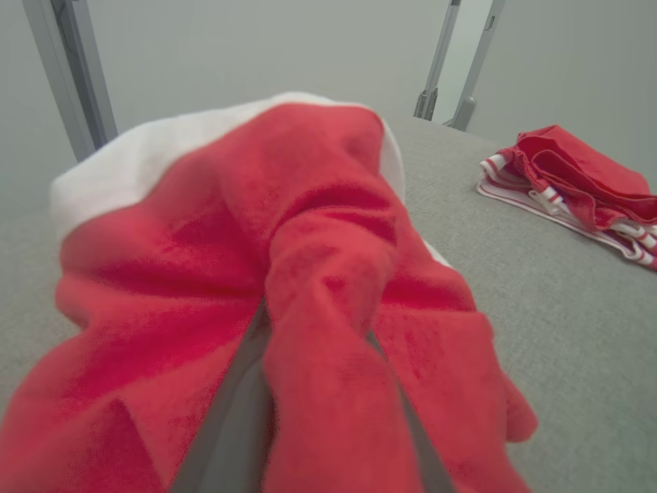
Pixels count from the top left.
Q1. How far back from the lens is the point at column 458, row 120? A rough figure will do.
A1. 109 centimetres

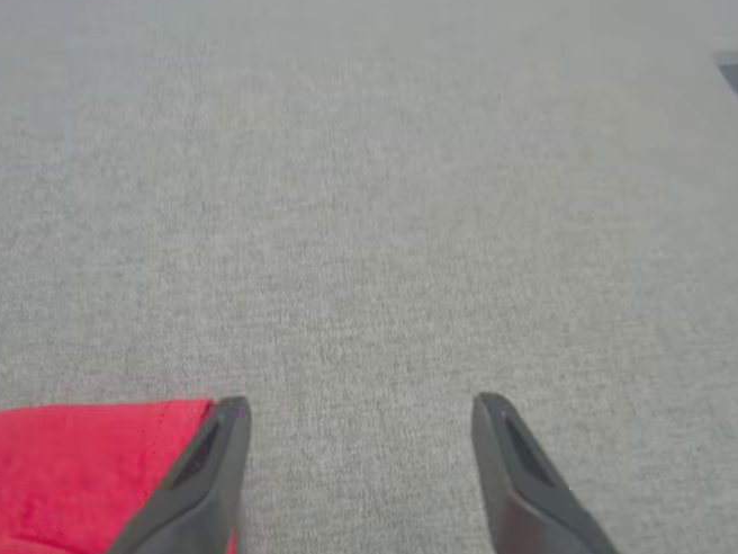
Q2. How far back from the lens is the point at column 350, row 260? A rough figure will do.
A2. 20 centimetres

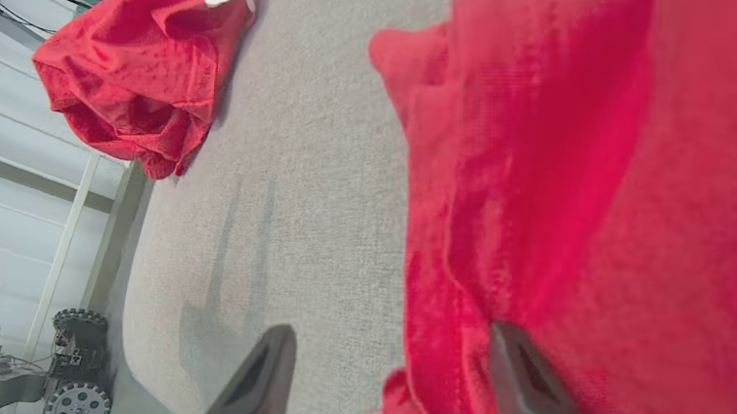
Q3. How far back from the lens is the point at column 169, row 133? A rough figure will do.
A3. 36 centimetres

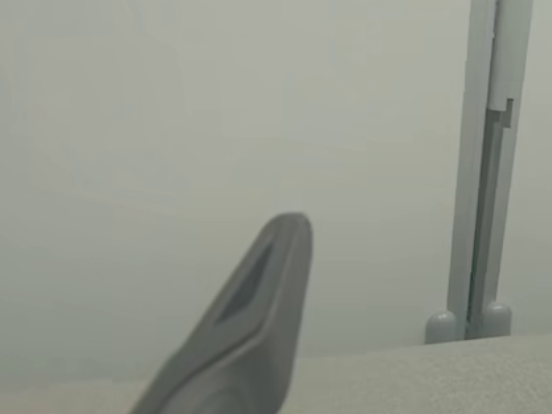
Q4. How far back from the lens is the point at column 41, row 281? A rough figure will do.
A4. 69 centimetres

